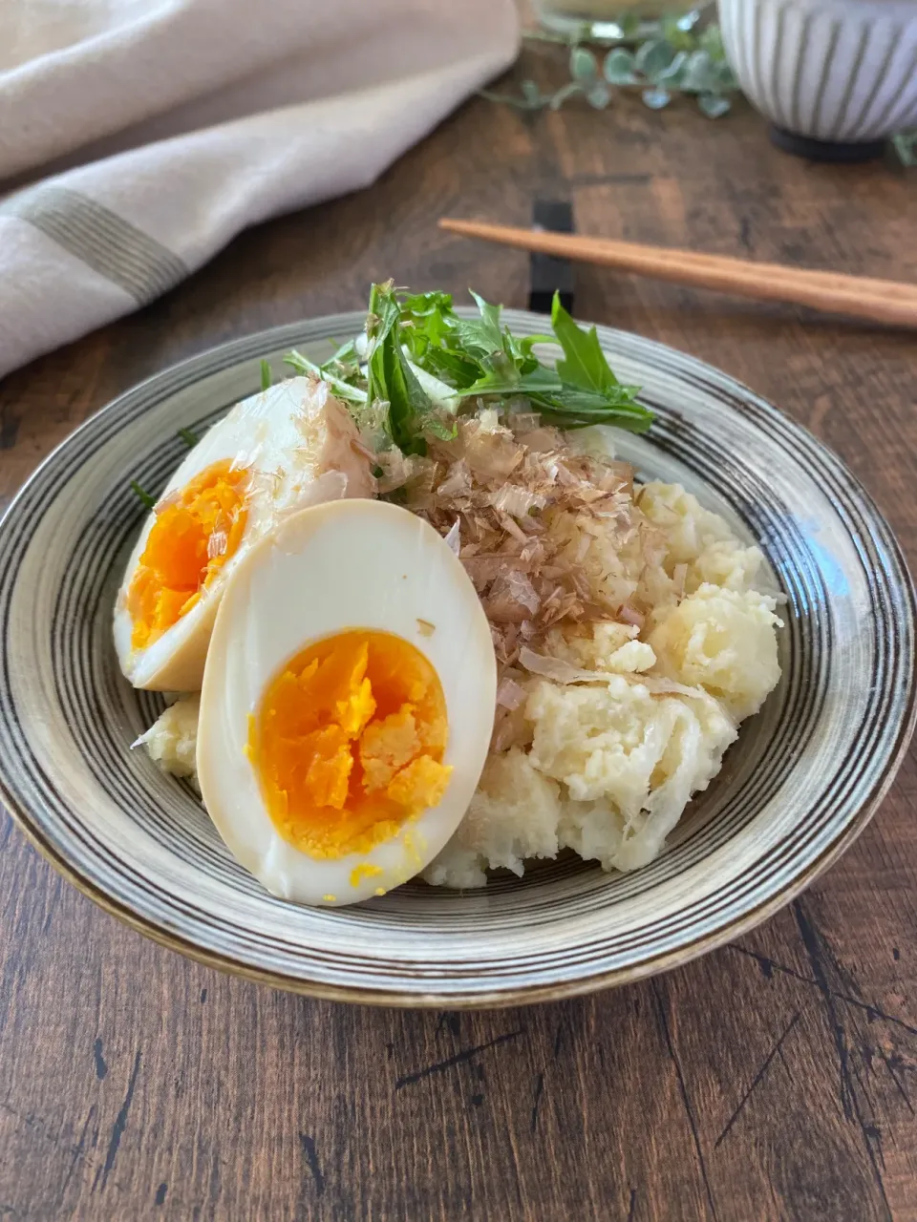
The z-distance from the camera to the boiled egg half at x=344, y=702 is 166 mm.
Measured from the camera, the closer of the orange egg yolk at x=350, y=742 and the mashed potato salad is the orange egg yolk.
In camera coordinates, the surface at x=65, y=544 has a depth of 200 mm.
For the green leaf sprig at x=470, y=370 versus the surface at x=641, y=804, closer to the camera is the surface at x=641, y=804.
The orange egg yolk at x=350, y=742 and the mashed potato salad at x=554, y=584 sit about 45 mm from each other.
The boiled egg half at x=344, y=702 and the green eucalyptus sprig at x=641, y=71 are 275 mm apart.
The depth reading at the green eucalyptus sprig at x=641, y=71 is 367 mm.
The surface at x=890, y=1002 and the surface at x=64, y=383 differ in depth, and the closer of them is the surface at x=890, y=1002.
